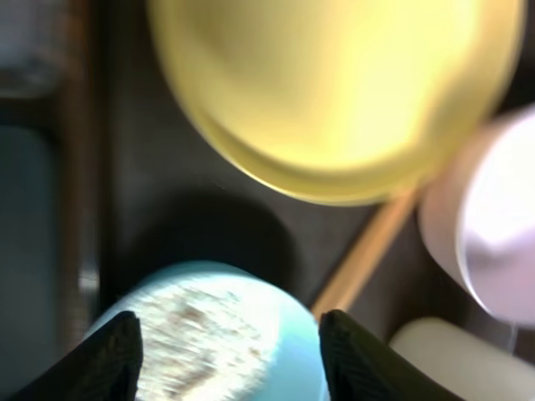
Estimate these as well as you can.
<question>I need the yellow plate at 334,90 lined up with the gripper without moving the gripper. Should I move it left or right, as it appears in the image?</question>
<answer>left</answer>
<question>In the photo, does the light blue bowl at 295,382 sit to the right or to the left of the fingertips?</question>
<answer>right</answer>
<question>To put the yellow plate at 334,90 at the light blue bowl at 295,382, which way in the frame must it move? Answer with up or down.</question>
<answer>down</answer>
